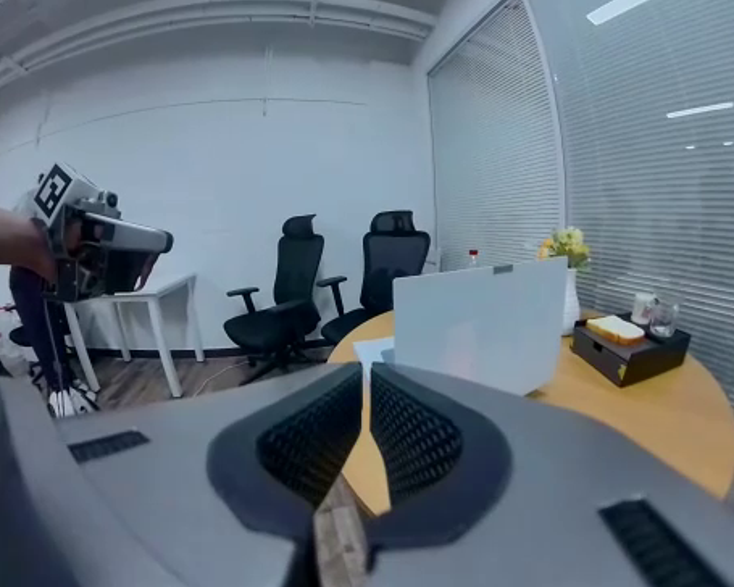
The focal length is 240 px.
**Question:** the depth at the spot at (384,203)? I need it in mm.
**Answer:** Roughly 1972 millimeters from the viewpoint.

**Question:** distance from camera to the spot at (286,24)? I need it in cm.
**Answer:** 130.4 centimeters.

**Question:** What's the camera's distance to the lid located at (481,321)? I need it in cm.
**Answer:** I'd say 30.1 centimeters.

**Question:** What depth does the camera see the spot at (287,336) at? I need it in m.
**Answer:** Approximately 1.460 meters.

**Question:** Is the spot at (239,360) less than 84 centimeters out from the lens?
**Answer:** No

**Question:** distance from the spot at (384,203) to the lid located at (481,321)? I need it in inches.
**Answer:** approx 73.0 inches

